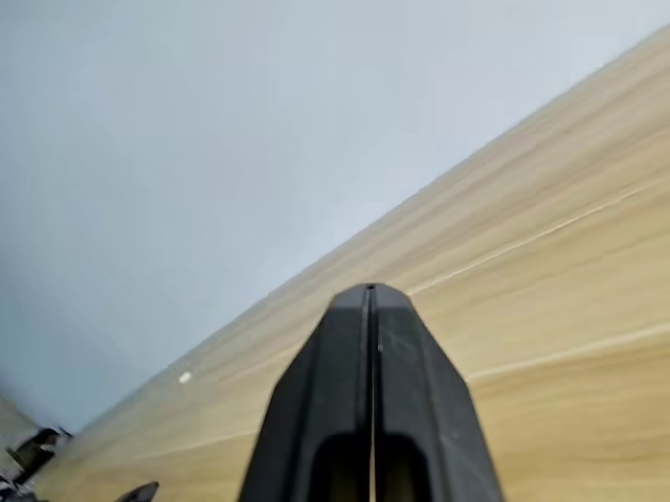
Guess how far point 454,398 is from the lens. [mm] 61
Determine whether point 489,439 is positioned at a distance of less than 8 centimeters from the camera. no
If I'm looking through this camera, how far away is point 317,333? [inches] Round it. 3
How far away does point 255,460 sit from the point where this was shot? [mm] 53
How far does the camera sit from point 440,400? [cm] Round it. 6
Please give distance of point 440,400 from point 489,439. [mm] 90
